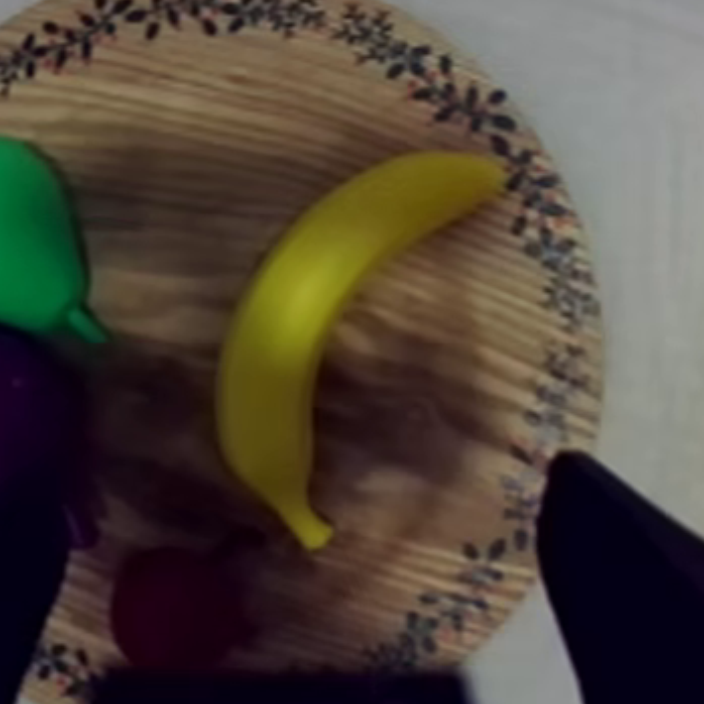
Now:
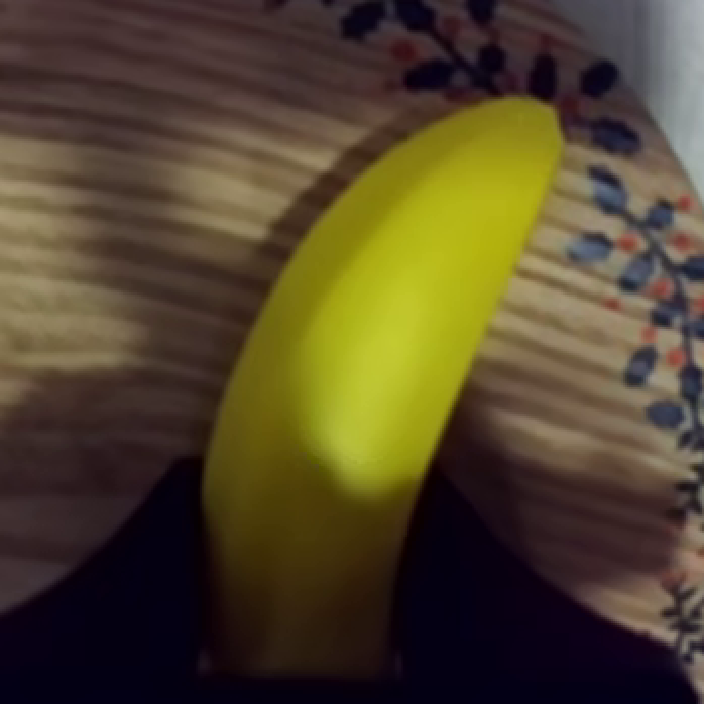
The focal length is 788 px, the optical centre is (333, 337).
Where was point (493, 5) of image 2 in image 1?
[450, 65]
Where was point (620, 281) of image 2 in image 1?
[508, 187]
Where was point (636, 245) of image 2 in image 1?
[515, 171]
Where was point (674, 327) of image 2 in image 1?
[536, 211]
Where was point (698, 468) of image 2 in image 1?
[556, 285]
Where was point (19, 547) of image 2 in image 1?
[209, 305]
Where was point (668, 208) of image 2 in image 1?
[531, 155]
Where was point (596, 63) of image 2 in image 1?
[497, 92]
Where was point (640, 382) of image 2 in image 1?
[520, 236]
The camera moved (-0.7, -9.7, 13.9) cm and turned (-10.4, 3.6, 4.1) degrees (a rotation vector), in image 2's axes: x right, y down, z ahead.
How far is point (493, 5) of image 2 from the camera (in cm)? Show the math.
In image 1: (450, 65)
Lens distortion: too large to triangulate
Depth ≈ 11.2 cm
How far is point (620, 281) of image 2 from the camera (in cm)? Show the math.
In image 1: (508, 187)
Lens distortion: too large to triangulate
Depth ≈ 12.2 cm
